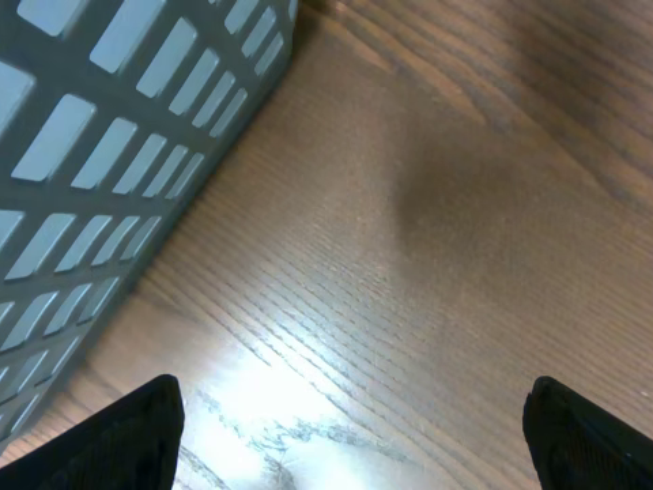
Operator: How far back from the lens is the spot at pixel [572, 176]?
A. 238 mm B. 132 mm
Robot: A
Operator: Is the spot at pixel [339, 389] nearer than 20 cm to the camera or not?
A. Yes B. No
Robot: B
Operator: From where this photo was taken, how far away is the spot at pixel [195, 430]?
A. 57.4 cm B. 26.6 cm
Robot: B
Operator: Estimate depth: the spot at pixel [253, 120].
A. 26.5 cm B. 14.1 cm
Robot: A
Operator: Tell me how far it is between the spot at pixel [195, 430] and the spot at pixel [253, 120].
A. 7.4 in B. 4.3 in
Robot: A
